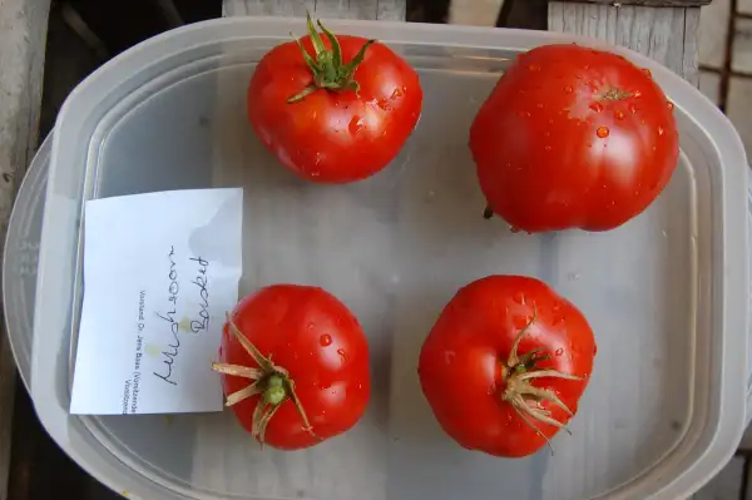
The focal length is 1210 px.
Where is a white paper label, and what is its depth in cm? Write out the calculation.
Pixel: (156, 300)
Opposite edges: (128, 412), (183, 192)
Apparent span = √((183 − 128)² + (412 − 192)²) = 227 px
Physical span ≈ 10.1 cm
Distance from the camera = focal length × physical span ÷ apparent span = 1210 × 10.1 ÷ 227 = 53.8 cm
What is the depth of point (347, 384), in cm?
48.1
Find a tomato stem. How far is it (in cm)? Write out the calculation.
Pixel: (529, 391)
Opposite edges: (518, 332), (552, 453)
Apparent span = √((552 − 518)² + (453 − 332)²) = 126 px
Physical span ≈ 4.7 cm
Distance from the camera = focal length × physical span ÷ apparent span = 1210 × 4.7 ÷ 126 = 45.1 cm
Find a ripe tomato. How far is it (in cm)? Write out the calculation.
Pixel: (573, 142)
Opposite edges: (475, 159), (673, 122)
Apparent span = √((673 − 475)² + (159 − 122)²) = 201 px
Physical span ≈ 8.0 cm
Distance from the camera = focal length × physical span ÷ apparent span = 1210 × 8.0 ÷ 201 = 48.2 cm
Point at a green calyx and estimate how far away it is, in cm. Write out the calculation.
Pixel: (329, 64)
Opposite edges: (320, 20), (329, 89)
Apparent span = √((329 − 320)² + (89 − 20)²) = 70 px
Physical span ≈ 2.7 cm
Distance from the camera = focal length × physical span ÷ apparent span = 1210 × 2.7 ÷ 70 = 46.7 cm
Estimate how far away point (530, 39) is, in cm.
53.8
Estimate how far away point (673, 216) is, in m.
0.545
